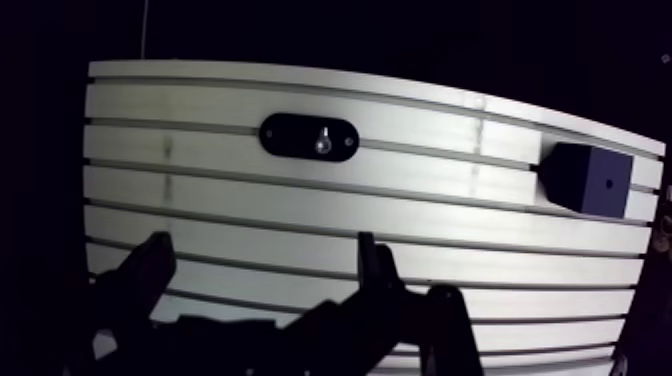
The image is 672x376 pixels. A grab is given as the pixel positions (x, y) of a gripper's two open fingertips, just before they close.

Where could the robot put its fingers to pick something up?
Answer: [[312, 166], [317, 107]]

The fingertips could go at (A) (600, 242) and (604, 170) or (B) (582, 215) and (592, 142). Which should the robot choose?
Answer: B

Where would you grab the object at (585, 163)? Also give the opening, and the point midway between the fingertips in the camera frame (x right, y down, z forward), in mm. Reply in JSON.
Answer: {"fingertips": [[591, 217], [594, 142]], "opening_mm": 89, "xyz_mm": [307, -21, 374]}

